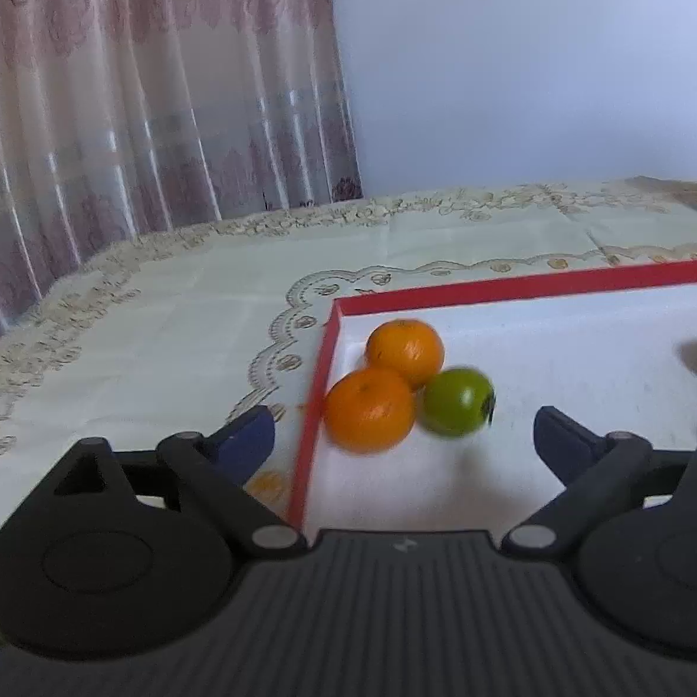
To fit around the green tomato, the fingers should spread 36 mm.
Of the green tomato and the red tray, the one nearer the lens is the green tomato.
